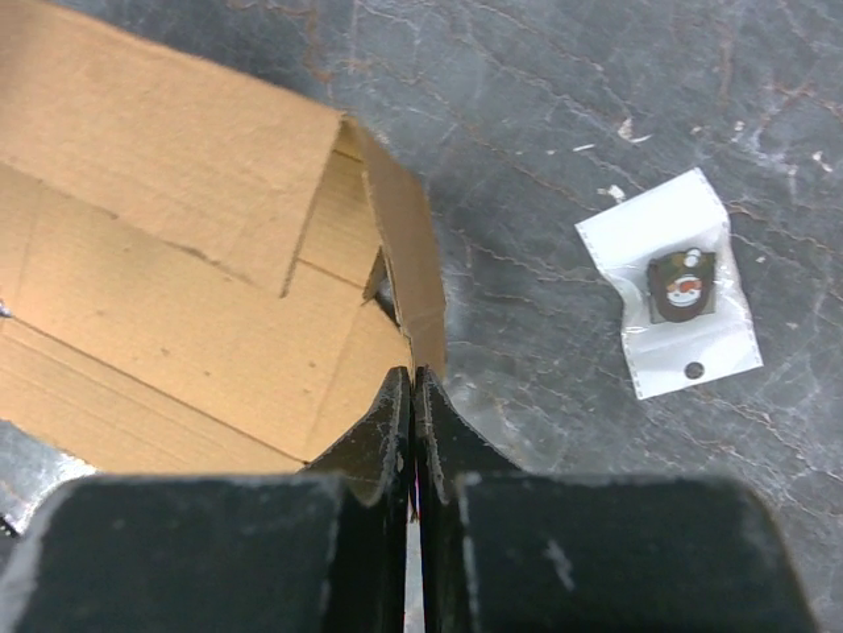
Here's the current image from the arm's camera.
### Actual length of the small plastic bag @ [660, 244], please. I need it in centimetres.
8.3 cm.

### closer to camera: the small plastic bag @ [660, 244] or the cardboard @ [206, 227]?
The cardboard.

